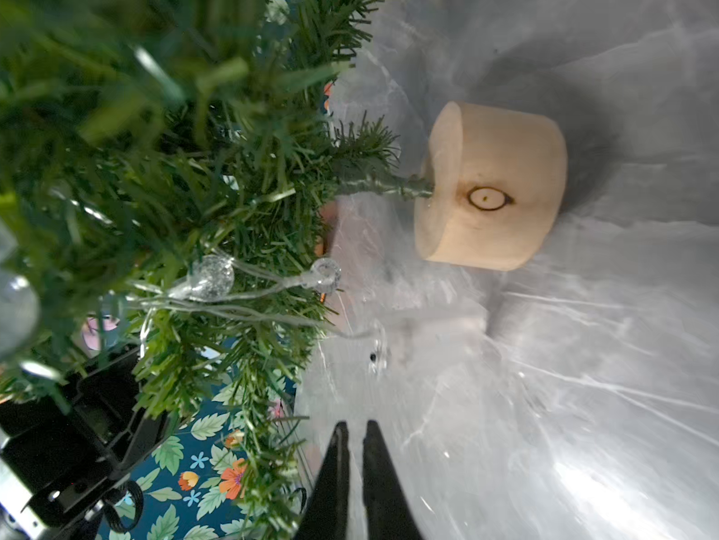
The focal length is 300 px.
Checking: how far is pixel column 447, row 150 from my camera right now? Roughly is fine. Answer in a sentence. Pixel column 447, row 150 is at a depth of 16 centimeters.
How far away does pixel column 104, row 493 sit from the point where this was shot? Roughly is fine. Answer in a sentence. Looking through the camera, pixel column 104, row 493 is about 17 centimeters away.
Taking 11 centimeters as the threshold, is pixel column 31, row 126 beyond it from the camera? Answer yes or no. no
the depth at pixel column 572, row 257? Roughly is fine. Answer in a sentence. The depth of pixel column 572, row 257 is 17 centimeters.
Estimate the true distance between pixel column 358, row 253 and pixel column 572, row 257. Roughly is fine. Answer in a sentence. The Euclidean distance from pixel column 358, row 253 to pixel column 572, row 257 measures 24 centimeters.
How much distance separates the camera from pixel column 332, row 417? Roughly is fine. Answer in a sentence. The camera's distance to pixel column 332, row 417 comes out to 41 centimeters.
